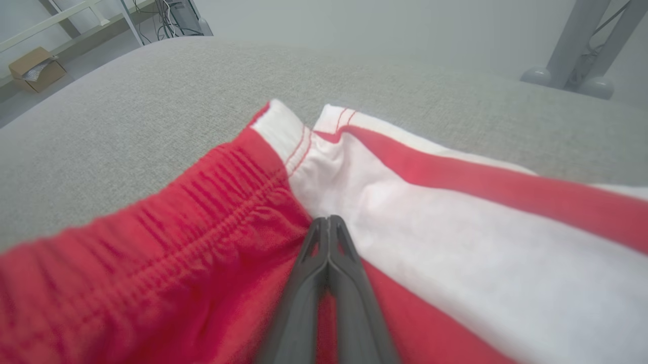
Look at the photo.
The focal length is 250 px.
please estimate depth for point column 430, row 55
Reply in plain English.
Answer: It's about 0.417 m away.
Where along the depth axis is point column 481, row 102, counting from the camera? Reply in plain English.
Answer: Depth: 0.156 m.
Compared to point column 221, row 86, how much farther from the lens is point column 256, row 54? Reply in plain English.
Answer: 0.045 m.
How far back from point column 207, row 71 is point column 504, row 19 along the optical axis? Reply in plain English.
Answer: Point column 504, row 19 sits 0.062 m further back.
How far away does point column 103, row 195 sit from the point where this was shot? Reply in plain English.
Answer: It's about 0.142 m away.
Between point column 481, row 102 and point column 103, row 195, what's the distance? Reply in plain English.
Answer: Around 0.238 m.
Compute the norm of the vector from point column 430, row 55 to point column 504, row 19. Reply in plain English.
Answer: Just about 0.115 m.
Point column 221, row 86 from point column 256, row 54, distance? Reply in plain English.
Answer: Just about 0.072 m.
